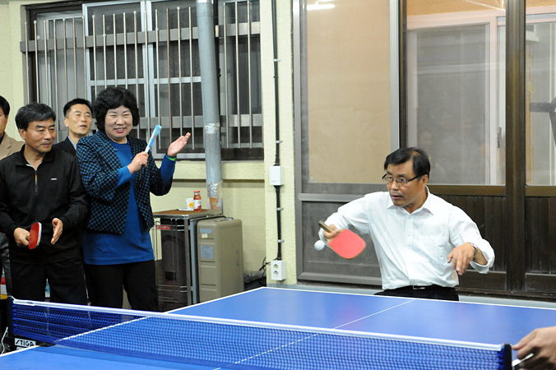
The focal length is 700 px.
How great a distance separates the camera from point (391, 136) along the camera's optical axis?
17.7 ft

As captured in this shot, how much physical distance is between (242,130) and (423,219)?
130 inches

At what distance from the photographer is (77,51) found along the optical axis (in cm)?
706

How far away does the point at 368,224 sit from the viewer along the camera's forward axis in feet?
12.2

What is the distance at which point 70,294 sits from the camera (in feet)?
12.1

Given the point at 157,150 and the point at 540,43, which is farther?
the point at 157,150

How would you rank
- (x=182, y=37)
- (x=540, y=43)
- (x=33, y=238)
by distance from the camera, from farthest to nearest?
(x=182, y=37) → (x=540, y=43) → (x=33, y=238)

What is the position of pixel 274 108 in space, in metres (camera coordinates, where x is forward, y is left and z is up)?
(5.79, 0.03, 0.63)

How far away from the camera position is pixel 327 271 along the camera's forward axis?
5.77 meters

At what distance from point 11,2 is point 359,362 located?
21.1 feet

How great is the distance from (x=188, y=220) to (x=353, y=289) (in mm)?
1431

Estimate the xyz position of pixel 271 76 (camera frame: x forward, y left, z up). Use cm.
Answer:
(577, 5, 89)

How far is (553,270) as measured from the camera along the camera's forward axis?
5056 mm

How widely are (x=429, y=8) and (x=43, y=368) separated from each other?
412cm

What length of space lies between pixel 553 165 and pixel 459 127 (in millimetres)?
729

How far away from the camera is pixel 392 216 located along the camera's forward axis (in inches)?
141

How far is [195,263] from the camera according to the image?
18.7 ft

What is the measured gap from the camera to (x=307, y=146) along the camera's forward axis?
5751 mm

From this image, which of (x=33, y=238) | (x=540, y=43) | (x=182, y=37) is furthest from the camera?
(x=182, y=37)

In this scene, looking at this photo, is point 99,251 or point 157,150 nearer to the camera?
point 99,251

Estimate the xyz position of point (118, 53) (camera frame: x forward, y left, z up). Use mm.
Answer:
(6934, 1569, 1293)

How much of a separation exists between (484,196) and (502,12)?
133 centimetres

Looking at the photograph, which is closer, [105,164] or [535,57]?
[105,164]
